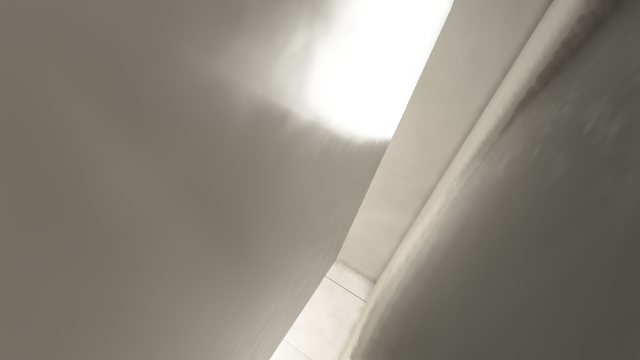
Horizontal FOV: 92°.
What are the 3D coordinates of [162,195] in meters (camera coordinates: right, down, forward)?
(-0.094, 0.009, 0.185)

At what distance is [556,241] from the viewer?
0.321 metres

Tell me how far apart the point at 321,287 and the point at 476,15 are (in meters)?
1.961

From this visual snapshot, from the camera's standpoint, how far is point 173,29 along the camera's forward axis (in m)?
0.139

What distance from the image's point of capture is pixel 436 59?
5.214 feet

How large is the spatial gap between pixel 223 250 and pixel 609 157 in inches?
15.46

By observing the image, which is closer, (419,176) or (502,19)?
(502,19)

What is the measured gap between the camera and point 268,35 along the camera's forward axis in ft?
0.658

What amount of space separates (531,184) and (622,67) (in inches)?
6.97

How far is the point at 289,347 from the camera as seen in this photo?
195.7cm

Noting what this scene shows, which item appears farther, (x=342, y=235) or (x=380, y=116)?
(x=342, y=235)

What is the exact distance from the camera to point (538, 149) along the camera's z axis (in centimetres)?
51.8

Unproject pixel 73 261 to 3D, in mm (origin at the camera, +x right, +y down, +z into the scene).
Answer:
(-121, 40, 152)

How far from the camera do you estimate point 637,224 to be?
0.754 feet

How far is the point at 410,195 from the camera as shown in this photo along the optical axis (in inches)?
78.94

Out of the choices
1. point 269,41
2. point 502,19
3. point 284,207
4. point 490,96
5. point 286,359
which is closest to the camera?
point 269,41

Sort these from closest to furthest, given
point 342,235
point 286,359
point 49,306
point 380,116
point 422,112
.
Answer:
point 49,306
point 380,116
point 342,235
point 422,112
point 286,359

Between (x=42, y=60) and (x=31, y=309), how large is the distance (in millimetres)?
116

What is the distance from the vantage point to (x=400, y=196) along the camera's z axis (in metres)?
2.043

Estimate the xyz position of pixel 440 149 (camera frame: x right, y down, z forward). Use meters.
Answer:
(0.693, -0.175, 1.783)

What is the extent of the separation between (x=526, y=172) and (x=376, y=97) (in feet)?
0.921

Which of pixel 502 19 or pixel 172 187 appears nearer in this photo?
pixel 172 187

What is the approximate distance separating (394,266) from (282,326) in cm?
100.2
